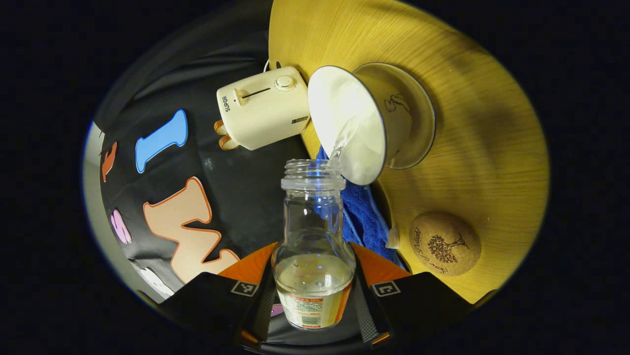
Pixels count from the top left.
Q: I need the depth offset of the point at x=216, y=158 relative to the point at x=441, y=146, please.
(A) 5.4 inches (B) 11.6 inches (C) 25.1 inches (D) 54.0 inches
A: (B) 11.6 inches
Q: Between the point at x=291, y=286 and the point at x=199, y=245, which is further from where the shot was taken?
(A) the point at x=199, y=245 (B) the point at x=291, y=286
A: (A) the point at x=199, y=245
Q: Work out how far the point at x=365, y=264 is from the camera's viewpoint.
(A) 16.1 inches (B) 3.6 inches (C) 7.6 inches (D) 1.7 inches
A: (B) 3.6 inches
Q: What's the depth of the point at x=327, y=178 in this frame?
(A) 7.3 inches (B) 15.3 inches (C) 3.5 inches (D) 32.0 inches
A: (C) 3.5 inches
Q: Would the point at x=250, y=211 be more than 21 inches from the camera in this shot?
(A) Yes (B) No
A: (B) No
